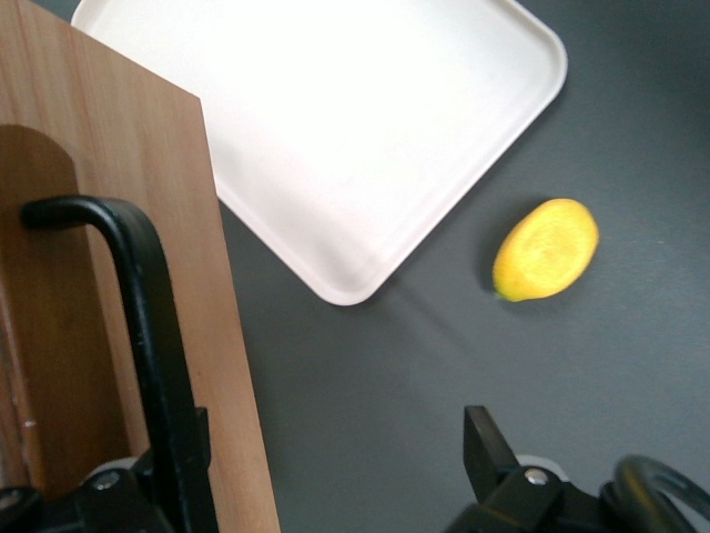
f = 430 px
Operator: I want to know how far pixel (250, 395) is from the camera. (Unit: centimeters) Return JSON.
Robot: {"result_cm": 22.3}
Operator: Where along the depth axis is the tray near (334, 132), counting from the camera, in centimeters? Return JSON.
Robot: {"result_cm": 36.3}
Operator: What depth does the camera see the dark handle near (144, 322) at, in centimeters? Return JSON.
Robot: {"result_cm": 10.7}
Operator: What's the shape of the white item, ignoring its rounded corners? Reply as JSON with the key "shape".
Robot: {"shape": "rectangular"}
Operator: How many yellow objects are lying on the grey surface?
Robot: There is one yellow object on the grey surface.
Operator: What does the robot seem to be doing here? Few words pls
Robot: Gripping a wooden piece by its handle
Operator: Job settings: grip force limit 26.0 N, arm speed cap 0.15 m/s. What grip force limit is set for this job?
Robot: 26.0 N
